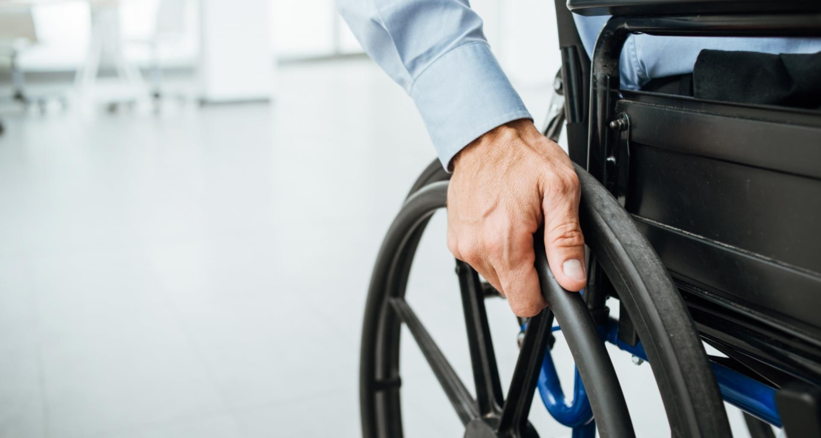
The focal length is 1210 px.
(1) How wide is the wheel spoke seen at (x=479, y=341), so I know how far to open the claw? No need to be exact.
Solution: About 0.02 m across.
